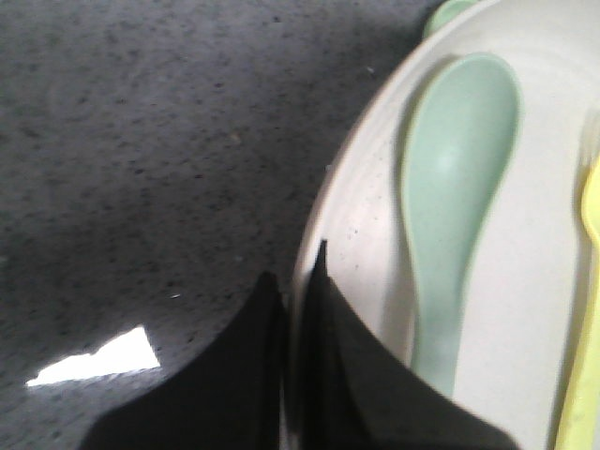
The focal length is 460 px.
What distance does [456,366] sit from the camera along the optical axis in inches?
6.77

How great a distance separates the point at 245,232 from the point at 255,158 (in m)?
0.036

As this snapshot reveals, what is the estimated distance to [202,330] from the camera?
0.205 m

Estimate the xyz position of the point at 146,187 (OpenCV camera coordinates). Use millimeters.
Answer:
(-66, -7, 197)

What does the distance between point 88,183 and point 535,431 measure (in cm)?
21.1

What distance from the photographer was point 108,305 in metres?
0.187

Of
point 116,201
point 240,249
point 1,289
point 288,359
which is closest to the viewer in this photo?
point 288,359

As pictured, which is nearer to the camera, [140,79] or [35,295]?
[35,295]

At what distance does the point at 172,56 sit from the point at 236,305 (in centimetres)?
11.6

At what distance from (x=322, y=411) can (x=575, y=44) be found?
170mm

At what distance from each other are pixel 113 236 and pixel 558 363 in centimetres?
19.4

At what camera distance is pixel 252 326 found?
0.288 feet

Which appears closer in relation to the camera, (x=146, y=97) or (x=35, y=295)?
(x=35, y=295)

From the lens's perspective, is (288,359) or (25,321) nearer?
(288,359)

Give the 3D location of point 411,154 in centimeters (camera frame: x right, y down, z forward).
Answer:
(3.8, -1.7, 15.7)

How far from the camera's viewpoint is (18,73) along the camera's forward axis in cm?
17.7

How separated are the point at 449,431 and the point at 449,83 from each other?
12.5cm

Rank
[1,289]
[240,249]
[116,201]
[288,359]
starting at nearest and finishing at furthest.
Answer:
[288,359] < [1,289] < [116,201] < [240,249]

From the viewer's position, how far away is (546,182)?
189 mm

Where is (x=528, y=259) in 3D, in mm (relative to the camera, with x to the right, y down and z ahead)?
(92, 22, 187)

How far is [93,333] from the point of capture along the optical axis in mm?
184

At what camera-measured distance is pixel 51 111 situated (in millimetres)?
182

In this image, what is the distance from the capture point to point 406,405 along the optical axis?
64mm
